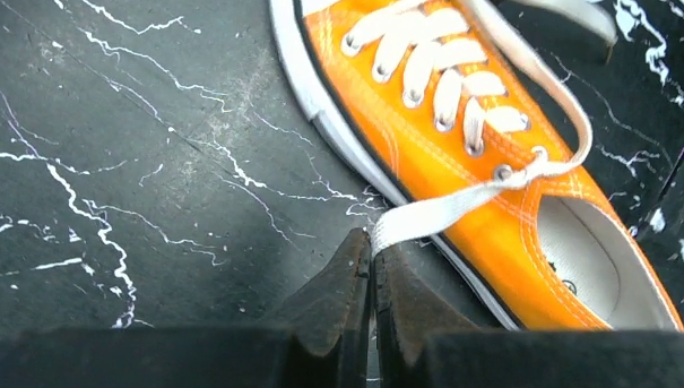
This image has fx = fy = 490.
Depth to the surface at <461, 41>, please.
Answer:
around 212 mm
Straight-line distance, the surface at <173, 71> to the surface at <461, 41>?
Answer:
around 132 mm
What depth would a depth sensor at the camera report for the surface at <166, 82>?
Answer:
around 228 mm
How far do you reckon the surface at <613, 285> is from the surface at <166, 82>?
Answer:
around 233 mm
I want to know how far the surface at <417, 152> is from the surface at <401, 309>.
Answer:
around 131 mm
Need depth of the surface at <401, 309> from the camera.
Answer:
around 88 mm
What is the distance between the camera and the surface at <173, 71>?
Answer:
around 229 mm
